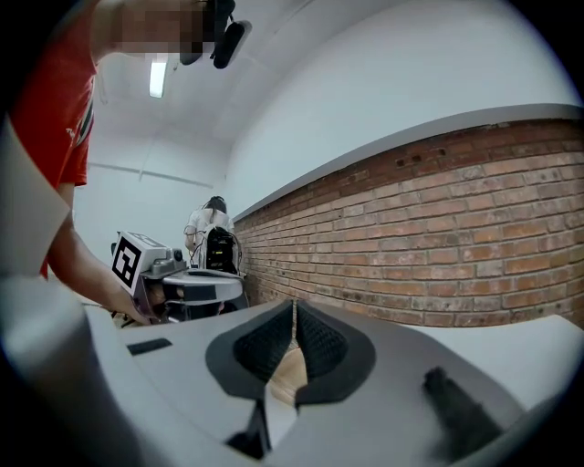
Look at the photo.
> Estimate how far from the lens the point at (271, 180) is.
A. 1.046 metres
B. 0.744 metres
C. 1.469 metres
A.
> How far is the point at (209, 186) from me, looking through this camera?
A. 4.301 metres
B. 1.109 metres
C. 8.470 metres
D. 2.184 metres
D.
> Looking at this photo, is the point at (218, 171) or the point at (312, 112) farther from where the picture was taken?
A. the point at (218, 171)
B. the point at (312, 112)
A.
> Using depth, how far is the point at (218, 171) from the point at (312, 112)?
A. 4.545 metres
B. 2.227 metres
B.
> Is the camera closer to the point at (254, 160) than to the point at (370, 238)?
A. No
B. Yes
A.
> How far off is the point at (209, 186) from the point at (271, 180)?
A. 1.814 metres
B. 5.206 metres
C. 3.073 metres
A.
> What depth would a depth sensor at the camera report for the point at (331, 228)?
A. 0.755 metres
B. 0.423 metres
A.
